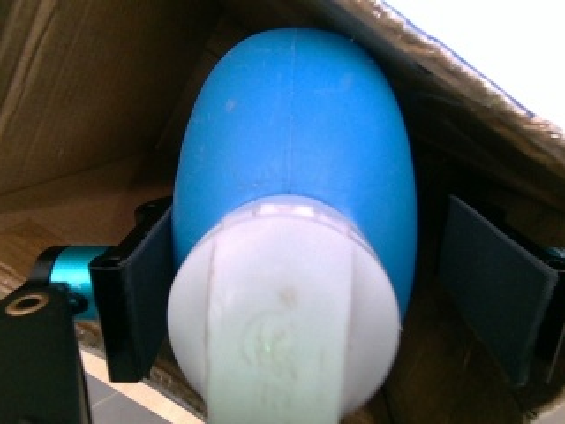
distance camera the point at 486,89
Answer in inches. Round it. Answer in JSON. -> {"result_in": 3}
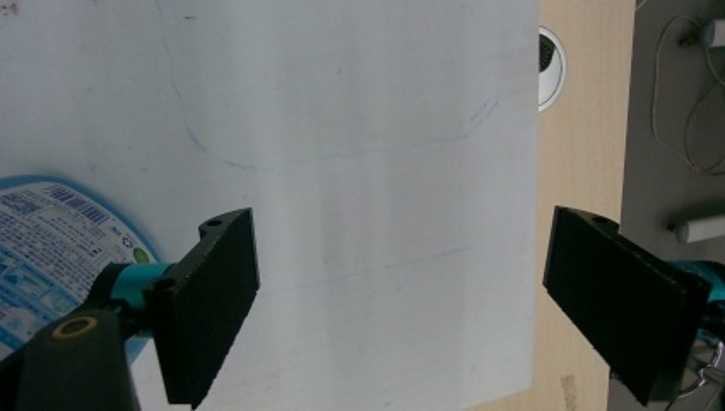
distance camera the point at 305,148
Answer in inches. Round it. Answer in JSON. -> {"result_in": 8}
